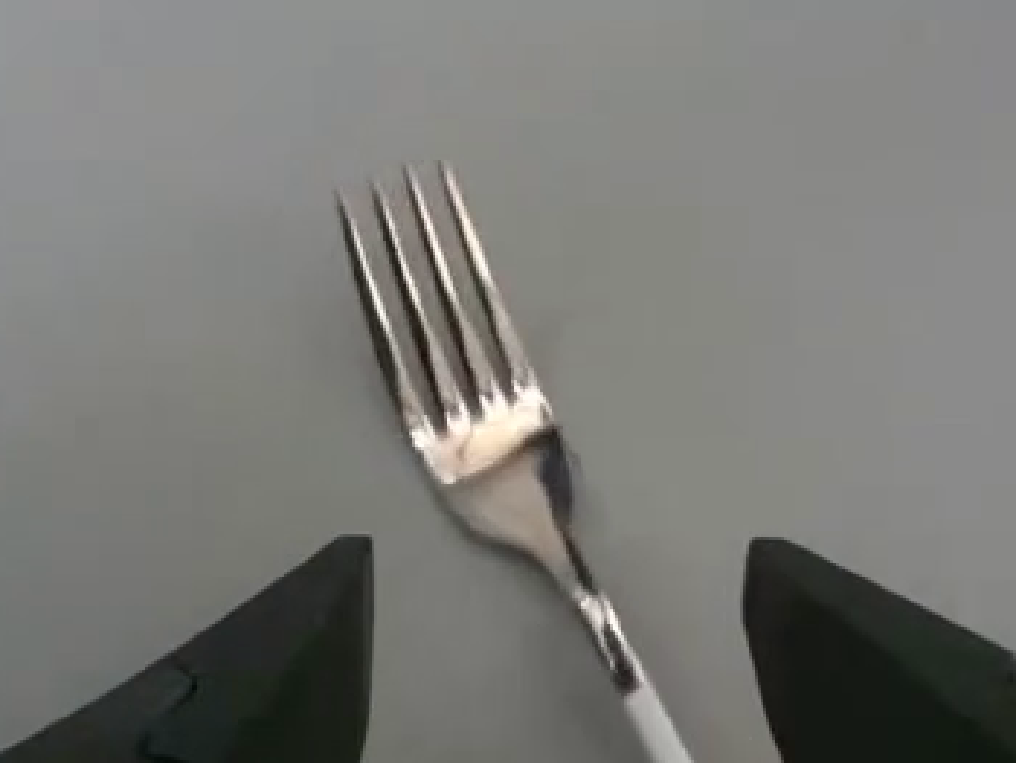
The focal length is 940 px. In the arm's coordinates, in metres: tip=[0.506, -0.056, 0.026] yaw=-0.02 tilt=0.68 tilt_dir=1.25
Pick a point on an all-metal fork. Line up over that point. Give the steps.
All-metal fork: at (480, 427)
Where the gripper would land: (518, 593)
Error right in the picture ≈ -0.005 m
Error up in the picture ≈ 0.022 m
Picture right, in the arm's axes = (cos(yaw), sin(yaw)) = (cos(-0.02), sin(-0.02)) = (1.000, -0.020)
Picture up, in the arm's axes = (-sin(yaw), cos(yaw)) = (0.020, 1.000)
Move = error right * picture right + error up * picture up = -0.005 * (1.000, -0.020) + 0.022 * (0.020, 1.000) = (-0.005, 0.022) m
New position = tip + move = (0.506, -0.056) + (-0.005, 0.022) = (0.501, -0.034) m
Distance to move = sqrt((-0.005)^2 + 0.022^2) = 0.023 m
Lined up before the move (within 0.02 m)? 0.023 >= 0.02, so no
